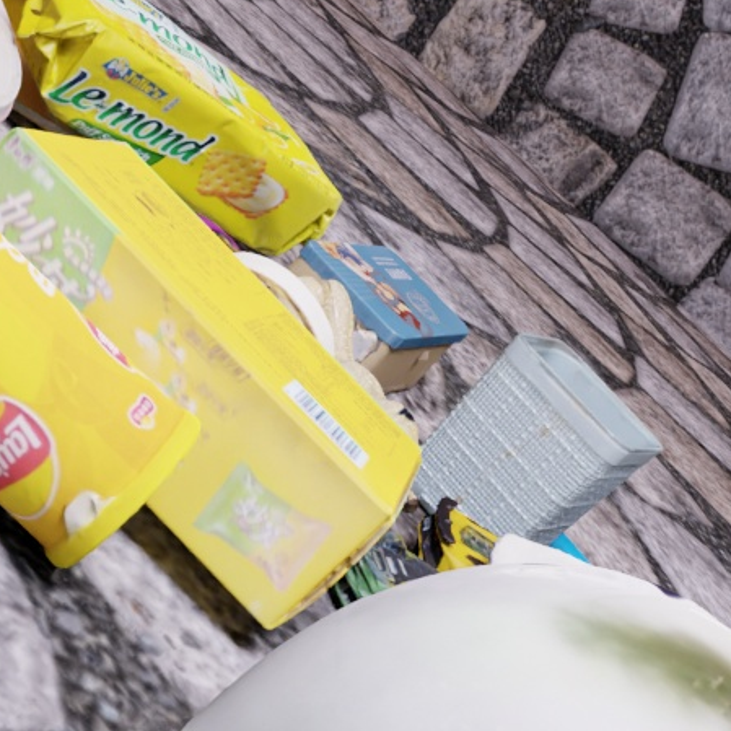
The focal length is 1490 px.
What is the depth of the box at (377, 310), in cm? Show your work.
Opposite edges: (309, 241), (430, 367)
True span ~ 11.1 cm
Apparent span = sqrt((430 - 309)**2 + (367 - 241)**2) = 175 px
Depth = focal length * true span / apparent span = 1490 * 11.1 / 175 = 94.5 cm
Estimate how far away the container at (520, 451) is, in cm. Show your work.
Opposite edges: (427, 508), (578, 357)
True span ~ 12.2 cm
Apparent span = sqrt((578 - 427)**2 + (508 - 357)**2) = 214 px
Depth = focal length * true span / apparent span = 1490 * 12.2 / 214 = 84.9 cm
